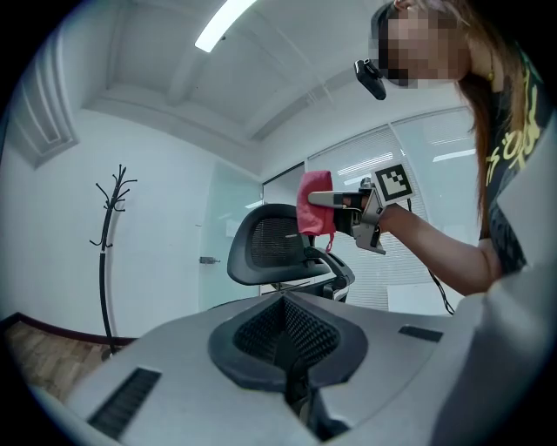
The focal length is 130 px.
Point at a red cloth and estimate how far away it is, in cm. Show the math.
Pixel: (314, 219)
Edges: (297, 213), (334, 210)
Size in the image = sqrt((334 - 297)**2 + (213 - 210)**2) = 37 px
True size ~ 7.9 cm
Distance = focal length * true size / size in the image = 130 * 7.9 / 37 = 27.8 cm
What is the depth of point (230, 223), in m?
1.720
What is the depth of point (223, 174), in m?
1.761
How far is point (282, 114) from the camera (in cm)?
203.2
